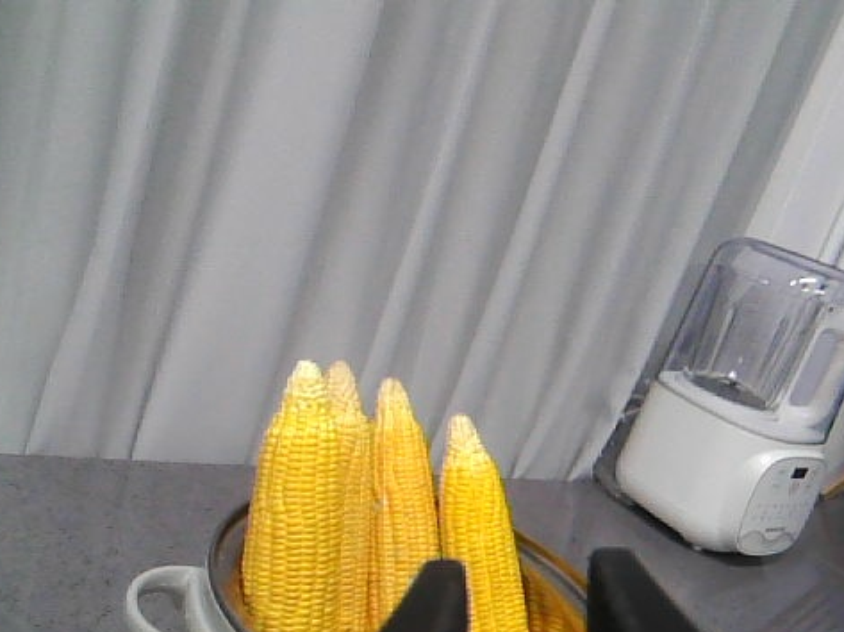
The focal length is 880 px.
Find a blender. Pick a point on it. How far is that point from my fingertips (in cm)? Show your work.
Where the fingertips would meet: pixel (524, 616), depth ≈ 12.0 cm
Blender: pixel (719, 454), depth ≈ 102.5 cm
Forward = object depth − fingertip depth = 102.5 − 12.0 = 90.5 cm
Right of the fingertips ≈ 22.8 cm
Down from the fingertips ≈ 3.9 cm
Total distance = √(forward² + right² + down²) = √(90.5² + 22.8² + 3.9²) = 93.4 cm
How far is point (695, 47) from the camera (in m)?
0.927
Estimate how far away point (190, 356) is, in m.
0.793
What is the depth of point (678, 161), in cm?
100.8
